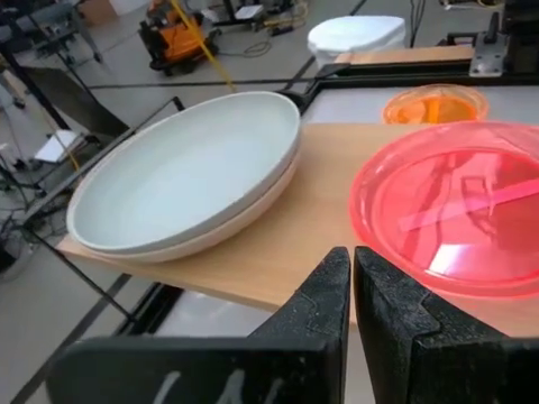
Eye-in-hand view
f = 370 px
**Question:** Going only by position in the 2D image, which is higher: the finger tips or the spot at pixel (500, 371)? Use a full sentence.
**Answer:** The finger tips are higher in the 2D image.

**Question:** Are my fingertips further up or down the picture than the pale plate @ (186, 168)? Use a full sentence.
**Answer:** The fingertips are further down in the picture.

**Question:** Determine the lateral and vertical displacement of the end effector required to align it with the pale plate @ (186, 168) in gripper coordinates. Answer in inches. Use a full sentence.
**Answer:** Move the gripper 5.4 in to the left and 1.2 in down.

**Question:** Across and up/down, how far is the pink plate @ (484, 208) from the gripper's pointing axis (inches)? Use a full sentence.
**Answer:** It's 3.8 in to the right and 1.1 in down in the gripper's frame.

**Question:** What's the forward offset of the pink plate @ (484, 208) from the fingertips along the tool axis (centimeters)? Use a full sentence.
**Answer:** Along where the gripper points, the separation between its tips and the pink plate @ (484, 208) is 12.6 cm.

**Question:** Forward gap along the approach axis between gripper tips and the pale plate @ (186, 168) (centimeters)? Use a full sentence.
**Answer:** Along the gripper's pointing direction, the pale plate @ (186, 168) lies ahead of the fingertips by 24.5 cm.

